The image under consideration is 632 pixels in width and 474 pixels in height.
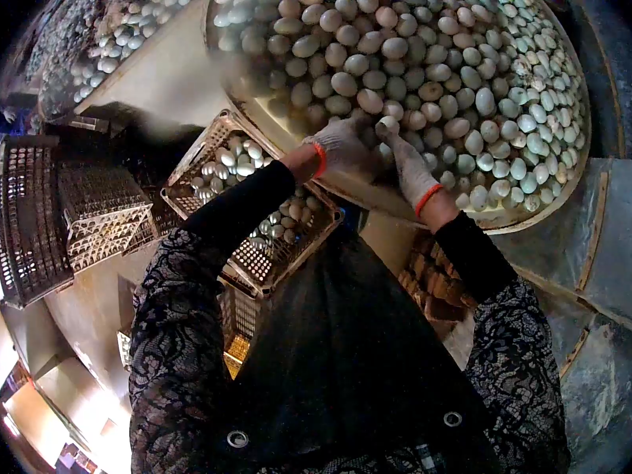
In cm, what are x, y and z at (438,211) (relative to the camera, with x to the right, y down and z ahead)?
(17.8, -3.8, 31.9)

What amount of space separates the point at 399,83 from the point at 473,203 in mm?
267

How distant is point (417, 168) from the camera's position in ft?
1.063

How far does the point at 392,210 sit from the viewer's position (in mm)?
401

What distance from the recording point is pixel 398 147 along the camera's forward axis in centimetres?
33.1

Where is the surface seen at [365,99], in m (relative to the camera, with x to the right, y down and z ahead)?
(0.082, -0.238, 0.362)

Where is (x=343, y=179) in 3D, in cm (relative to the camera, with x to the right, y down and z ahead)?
(4.3, -9.3, 38.0)

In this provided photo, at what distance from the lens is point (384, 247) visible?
4.272 ft

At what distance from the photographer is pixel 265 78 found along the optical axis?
348mm

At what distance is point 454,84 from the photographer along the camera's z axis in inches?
13.28

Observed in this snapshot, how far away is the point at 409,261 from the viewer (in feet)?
4.187

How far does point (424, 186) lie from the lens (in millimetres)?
321

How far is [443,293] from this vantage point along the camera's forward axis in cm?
96.6
